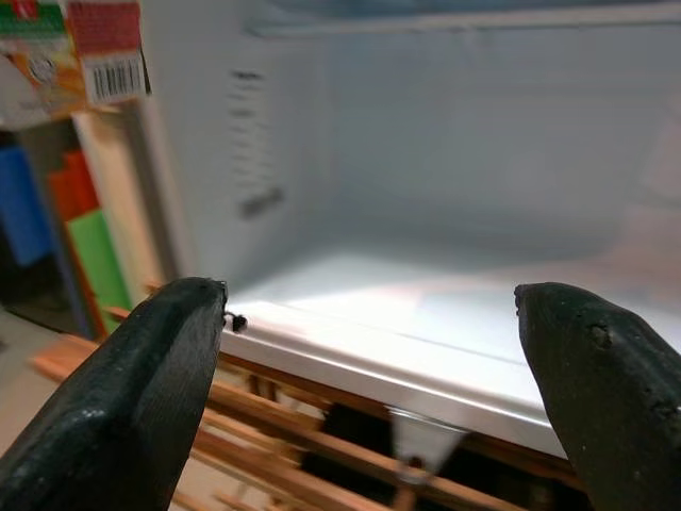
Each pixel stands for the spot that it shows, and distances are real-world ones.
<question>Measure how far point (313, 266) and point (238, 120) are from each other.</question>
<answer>Looks like 13.1 cm.</answer>
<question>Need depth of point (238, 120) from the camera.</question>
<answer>Estimated at 31.5 cm.</answer>
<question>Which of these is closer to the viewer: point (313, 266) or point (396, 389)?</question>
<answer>Point (396, 389) is closest.</answer>
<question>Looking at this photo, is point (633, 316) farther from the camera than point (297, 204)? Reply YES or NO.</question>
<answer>NO</answer>
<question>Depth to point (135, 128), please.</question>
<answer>Point (135, 128) sits about 26.0 cm away.</answer>
